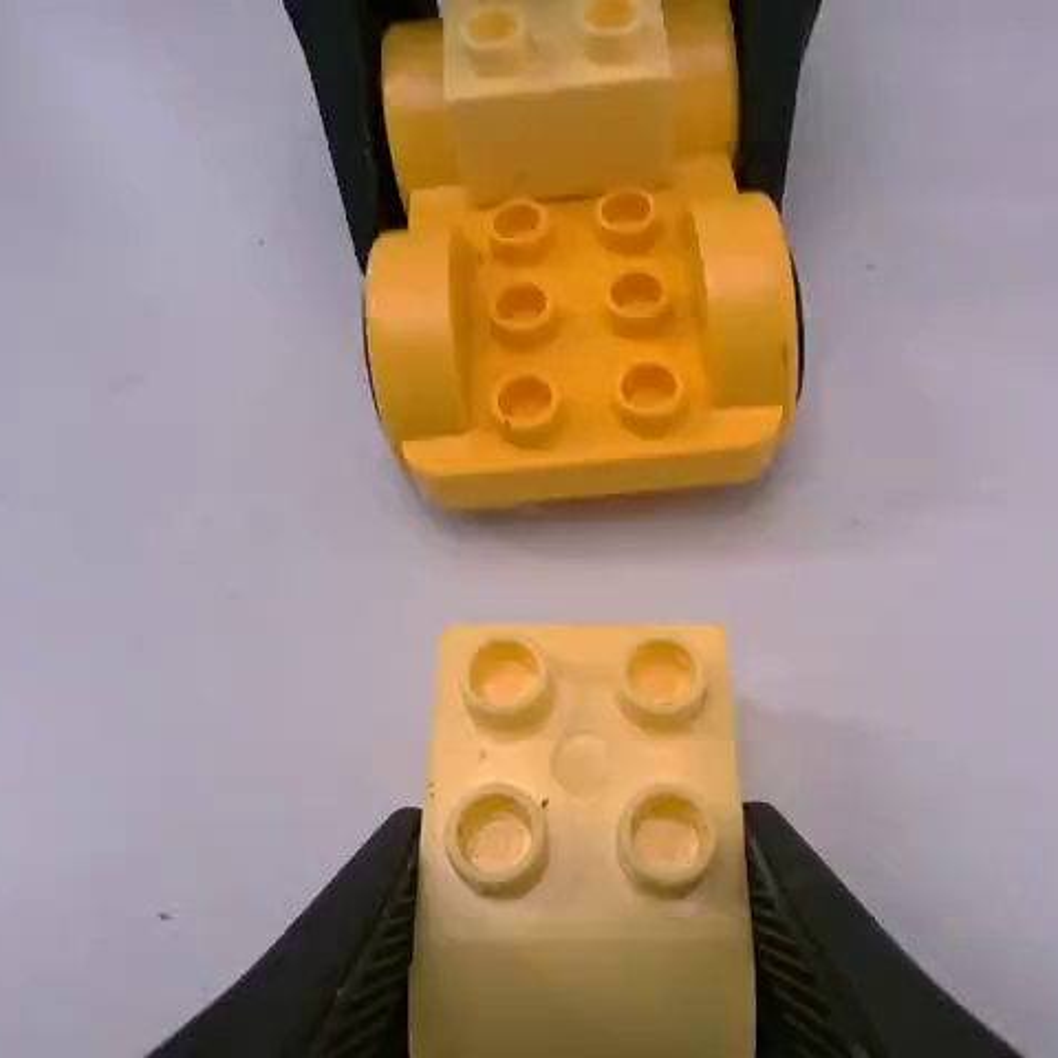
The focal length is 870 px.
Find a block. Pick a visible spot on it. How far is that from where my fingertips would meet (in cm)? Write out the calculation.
Where the fingertips would meet: pixel (593, 856), depth ≈ 9.5 cm
Block: pixel (580, 871), depth ≈ 8.3 cm
Forward = object depth − fingertip depth = 8.3 − 9.5 = -1.2 cm
Right of the fingertips ≈ -0.1 cm
Down from the fingertips ≈ -0.3 cm
Distance = √(forward² + right² + down²) = √((-1.2)² + (-0.1)² + (-0.3)²) = 1.2 cm
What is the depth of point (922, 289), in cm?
15.7
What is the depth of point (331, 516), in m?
0.133
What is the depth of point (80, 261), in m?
0.168
